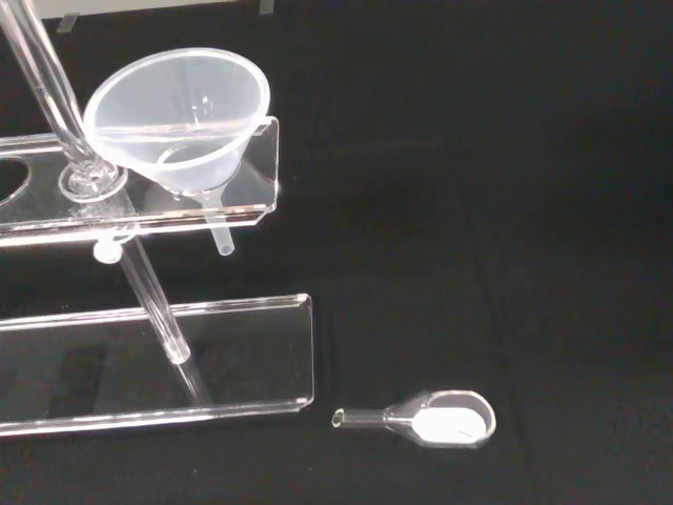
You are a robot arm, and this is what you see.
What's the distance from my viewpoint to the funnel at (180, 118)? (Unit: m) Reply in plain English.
The estimated depth of the funnel at (180, 118) from the camera is 0.346 metres.
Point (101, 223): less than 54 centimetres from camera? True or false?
True
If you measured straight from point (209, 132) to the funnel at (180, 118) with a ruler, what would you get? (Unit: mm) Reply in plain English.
distance from point (209, 132) to the funnel at (180, 118) is roughly 19 millimetres
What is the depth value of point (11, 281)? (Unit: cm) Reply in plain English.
The z-distance from the camera to point (11, 281) is 54.7 centimetres.
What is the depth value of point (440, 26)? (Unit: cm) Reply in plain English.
In this image, the depth of point (440, 26) is roughly 76.8 centimetres.
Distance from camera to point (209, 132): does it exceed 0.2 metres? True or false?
True
